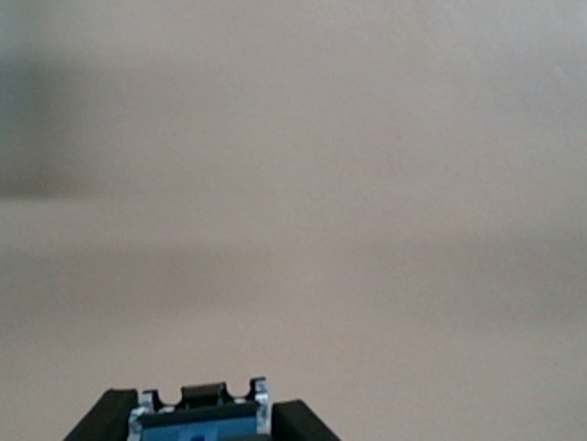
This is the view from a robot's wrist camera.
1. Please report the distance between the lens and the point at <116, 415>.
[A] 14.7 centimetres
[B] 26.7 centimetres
[A] 14.7 centimetres
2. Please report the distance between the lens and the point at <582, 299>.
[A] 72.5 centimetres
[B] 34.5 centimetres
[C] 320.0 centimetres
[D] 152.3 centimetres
[B] 34.5 centimetres
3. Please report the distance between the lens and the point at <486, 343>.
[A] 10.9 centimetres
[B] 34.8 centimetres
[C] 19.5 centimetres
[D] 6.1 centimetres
[B] 34.8 centimetres
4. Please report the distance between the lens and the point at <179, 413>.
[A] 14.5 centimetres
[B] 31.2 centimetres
[A] 14.5 centimetres
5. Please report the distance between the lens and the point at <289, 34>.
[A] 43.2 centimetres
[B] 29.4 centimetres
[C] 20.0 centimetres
[B] 29.4 centimetres
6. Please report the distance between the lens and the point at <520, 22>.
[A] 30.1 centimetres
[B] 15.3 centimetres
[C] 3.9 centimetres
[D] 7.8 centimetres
[A] 30.1 centimetres
